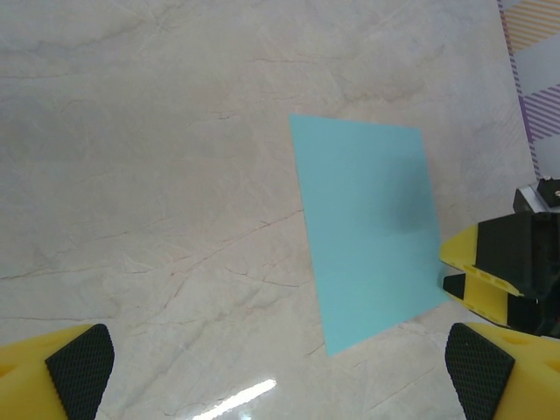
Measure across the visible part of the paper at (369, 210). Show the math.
Real span ≈ 19.0 cm
Edge pixels: (355, 122), (389, 328)
Apparent span = √((389 - 355)² + (328 - 122)²) = 209 px
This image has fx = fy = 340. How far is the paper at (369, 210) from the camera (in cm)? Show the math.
Depth = focal length · real span / apparent span = 340 · 19.0 / 209 = 30.9 cm
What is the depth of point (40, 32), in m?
0.180
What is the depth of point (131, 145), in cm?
19.8
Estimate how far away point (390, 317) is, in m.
0.308
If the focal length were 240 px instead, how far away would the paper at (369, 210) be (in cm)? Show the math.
Depth = focal length · real span / apparent span = 240 · 19.0 / 209 = 21.8 cm
